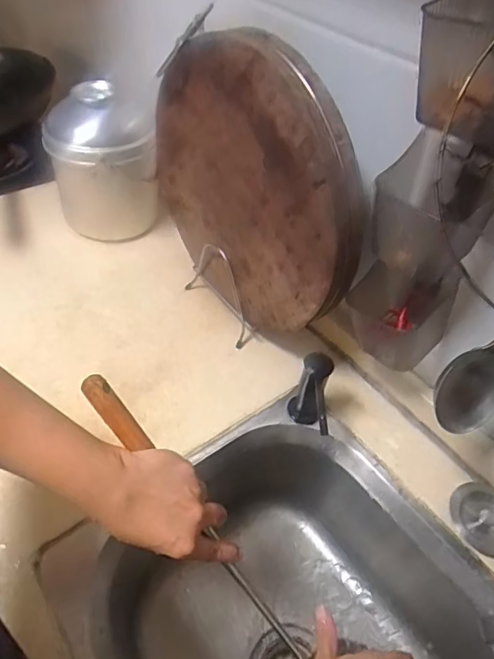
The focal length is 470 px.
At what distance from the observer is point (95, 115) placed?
74.2cm

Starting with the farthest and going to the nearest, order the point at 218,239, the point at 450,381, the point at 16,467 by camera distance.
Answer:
the point at 218,239 > the point at 450,381 > the point at 16,467

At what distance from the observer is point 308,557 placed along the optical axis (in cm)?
71.7

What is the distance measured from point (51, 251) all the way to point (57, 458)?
55.4 cm

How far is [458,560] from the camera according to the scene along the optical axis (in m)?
0.558

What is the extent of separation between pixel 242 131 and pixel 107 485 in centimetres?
39.3

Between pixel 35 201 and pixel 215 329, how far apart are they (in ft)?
1.701

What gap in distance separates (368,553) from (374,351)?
321mm

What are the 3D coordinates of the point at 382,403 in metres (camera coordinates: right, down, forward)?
(0.195, 0.107, 0.684)

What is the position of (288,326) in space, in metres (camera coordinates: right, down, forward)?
(0.056, -0.004, 0.629)

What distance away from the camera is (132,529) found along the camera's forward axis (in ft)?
1.212

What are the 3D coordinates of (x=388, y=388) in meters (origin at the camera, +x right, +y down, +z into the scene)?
(0.210, 0.087, 0.698)

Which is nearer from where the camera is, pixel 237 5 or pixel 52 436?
pixel 52 436

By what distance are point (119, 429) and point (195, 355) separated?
1.020ft

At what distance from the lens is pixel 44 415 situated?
0.376 m

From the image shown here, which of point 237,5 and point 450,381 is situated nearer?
point 450,381

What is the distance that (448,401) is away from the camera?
1.546 feet

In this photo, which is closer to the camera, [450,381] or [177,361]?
[450,381]

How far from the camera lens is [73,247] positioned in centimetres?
84.5

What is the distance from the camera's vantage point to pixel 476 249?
483 millimetres

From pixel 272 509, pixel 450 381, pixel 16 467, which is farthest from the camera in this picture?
pixel 272 509

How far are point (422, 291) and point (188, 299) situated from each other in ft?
1.236

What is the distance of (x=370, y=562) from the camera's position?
0.691 m
